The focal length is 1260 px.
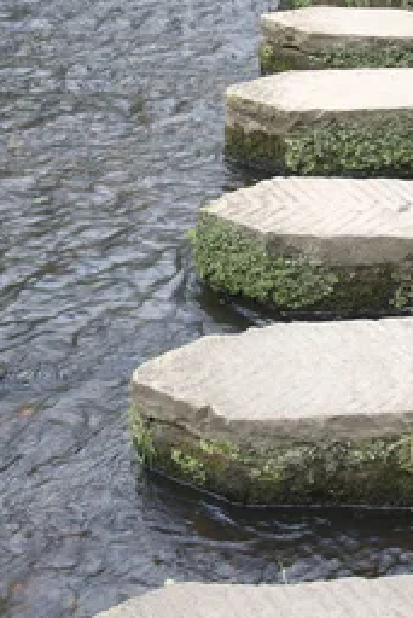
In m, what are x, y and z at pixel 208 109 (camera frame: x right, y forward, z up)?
(0.01, 6.09, 0.96)

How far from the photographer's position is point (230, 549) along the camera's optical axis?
128 inches

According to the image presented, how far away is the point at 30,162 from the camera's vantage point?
5.59 meters

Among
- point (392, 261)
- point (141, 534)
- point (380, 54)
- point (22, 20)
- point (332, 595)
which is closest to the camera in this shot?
point (332, 595)

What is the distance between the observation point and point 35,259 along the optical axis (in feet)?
15.5

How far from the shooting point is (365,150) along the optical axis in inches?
201

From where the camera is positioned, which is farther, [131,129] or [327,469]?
[131,129]

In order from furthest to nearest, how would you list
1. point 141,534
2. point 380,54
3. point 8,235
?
point 380,54 > point 8,235 > point 141,534

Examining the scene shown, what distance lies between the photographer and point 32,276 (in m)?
4.59

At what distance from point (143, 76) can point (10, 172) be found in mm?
1369

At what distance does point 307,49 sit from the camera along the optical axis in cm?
593

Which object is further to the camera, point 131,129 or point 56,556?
point 131,129

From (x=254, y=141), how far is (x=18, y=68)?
2.03 m

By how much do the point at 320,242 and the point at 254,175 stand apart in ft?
4.26

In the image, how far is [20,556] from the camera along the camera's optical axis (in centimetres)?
325

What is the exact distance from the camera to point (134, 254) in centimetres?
472

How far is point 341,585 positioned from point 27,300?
75.9 inches

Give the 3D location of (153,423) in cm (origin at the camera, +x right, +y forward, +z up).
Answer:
(-14, 345, -30)

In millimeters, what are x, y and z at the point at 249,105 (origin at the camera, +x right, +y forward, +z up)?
(180, 5271, 857)

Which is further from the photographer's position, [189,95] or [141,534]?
[189,95]

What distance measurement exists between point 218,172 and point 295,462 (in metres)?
2.34

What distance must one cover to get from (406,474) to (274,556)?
15.7 inches

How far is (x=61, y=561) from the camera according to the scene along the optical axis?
323 centimetres
